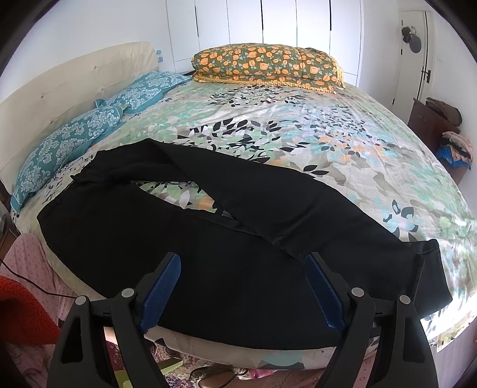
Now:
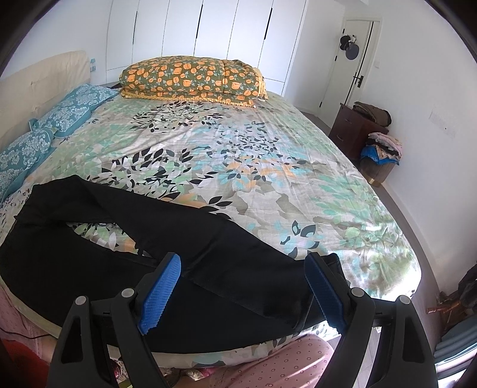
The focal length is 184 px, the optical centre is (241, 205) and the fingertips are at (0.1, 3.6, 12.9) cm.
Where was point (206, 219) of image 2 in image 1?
[305, 182]
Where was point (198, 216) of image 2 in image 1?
[296, 179]
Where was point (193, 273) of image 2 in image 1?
[285, 242]
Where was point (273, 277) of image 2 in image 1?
[378, 257]
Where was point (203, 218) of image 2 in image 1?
[302, 180]
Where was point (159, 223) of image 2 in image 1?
[247, 182]
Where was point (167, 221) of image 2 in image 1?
[257, 180]
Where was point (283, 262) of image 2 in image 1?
[388, 241]
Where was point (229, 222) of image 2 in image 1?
[330, 189]
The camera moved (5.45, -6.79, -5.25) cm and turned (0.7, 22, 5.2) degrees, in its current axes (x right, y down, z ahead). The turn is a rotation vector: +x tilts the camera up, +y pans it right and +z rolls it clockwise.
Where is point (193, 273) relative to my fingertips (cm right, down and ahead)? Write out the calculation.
Match in image 1: (285, 242)
Lens distortion: too large to triangulate
Depth ≈ 29.1 cm
Right of the camera ≈ -8.1 cm
Down from the camera ≈ 11.7 cm
Offset = (right, down, depth) - fingertips = (-8.1, 11.7, 29.1) - (0.1, 3.6, 12.9) = (-8.2, 8.1, 16.2) cm
Is that point where the fingertips would close? no
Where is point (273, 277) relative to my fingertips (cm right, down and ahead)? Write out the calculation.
Match in image 1: (378, 257)
Lens distortion: large, but it mostly cancels out here
With the camera's turn undone = (378, 257) rotated by (-0.7, -22, -5.2) degrees = (293, 243)
Shift in y = 243 - 277 = -34 px
Pixels from centre = 243 - 205 = 38 px
Depth = (focal length * move down - pixels from centre * move ahead) / shift = (184 * (-6.79) - 38 * (-5.25)) / (-34) = (-1249.36 - (-199.5)) / (-34) = -1049.86 / (-34) = 30.9 cm
Right of the camera ≈ 5.8 cm
Down from the camera ≈ 13.1 cm
Offset = (right, down, depth) - fingertips = (5.8, 13.1, 30.9) - (0.1, 3.6, 12.9) = (5.7, 9.5, 18.0) cm
Is that point where the fingertips would close? no
